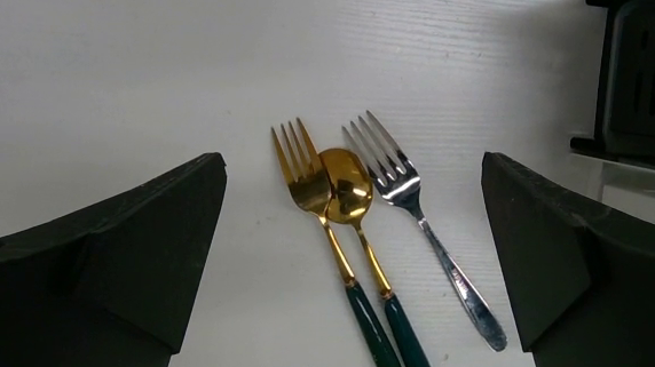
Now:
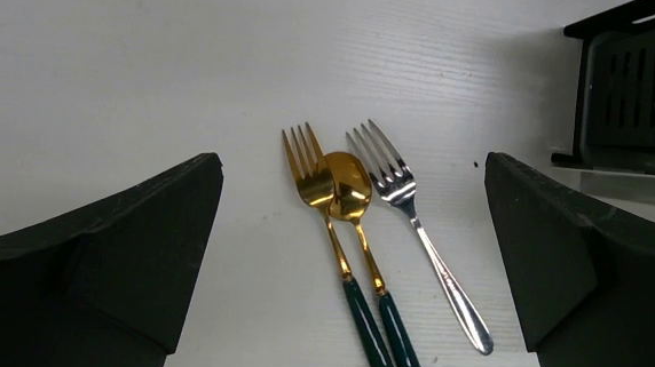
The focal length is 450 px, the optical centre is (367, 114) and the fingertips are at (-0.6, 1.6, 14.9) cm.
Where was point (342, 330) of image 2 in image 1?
[347, 332]
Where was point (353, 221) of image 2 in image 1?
[353, 222]
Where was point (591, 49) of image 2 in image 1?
[617, 20]
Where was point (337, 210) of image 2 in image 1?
[336, 211]
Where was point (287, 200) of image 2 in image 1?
[282, 203]
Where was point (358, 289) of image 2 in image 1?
[362, 293]
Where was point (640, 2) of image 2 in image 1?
out of view
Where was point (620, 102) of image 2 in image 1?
[651, 84]
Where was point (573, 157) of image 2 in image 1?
[595, 142]
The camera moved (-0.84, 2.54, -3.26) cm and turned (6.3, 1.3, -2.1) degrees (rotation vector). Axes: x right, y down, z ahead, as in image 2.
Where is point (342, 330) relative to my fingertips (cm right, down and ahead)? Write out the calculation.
Same point in image 1: (347, 332)
Lens distortion: small
Corrected for the turn = (347, 332) rotated by (-6.3, -1.3, 2.1) degrees = (326, 396)
Shift in y = 396 - 330 = 66 px
Pixels from centre = 396 - 114 = 282 px
Depth = (focal length × move down - pixels from centre × move ahead) / shift = (450 × 2.54 - 282 × (-3.26)) / 66 = (1143 - (-919.32)) / 66 = 2062.32 / 66 = 31.2 cm
Right of the camera ≈ -1.7 cm
Down from the camera ≈ 15.2 cm
Offset = (right, down, depth) - fingertips = (-1.7, 15.2, 31.2) - (-0.6, 1.6, 14.9) = (-1.1, 13.6, 16.3) cm
Between the fingers? no
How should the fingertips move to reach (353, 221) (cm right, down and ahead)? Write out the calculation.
Same point in image 1: (353, 222)
Lens distortion: small
Corrected for the turn = (353, 222) rotated by (-6.3, -1.3, 2.1) degrees = (337, 275)
Shift in y = 275 - 221 = 54 px
Pixels from centre = 275 - 114 = 161 px
Depth = (focal length × move down - pixels from centre × move ahead) / shift = (450 × 2.54 - 161 × (-3.26)) / 54 = (1143 - (-524.86)) / 54 = 1667.86 / 54 = 30.9 cm
Right of the camera = (x - centre x) × depth / focal length = (353 - 367) × 30.9 / 450 = -1.0 cm
Down from the camera = (y - centre y) × depth / focal length = (221 - 114) × 30.9 / 450 = 7.3 cm
Offset = (right, down, depth) - fingertips = (-1.0, 7.3, 30.9) - (-0.6, 1.6, 14.9) = (-0.4, 5.7, 16.0) cm
Between the fingers? no
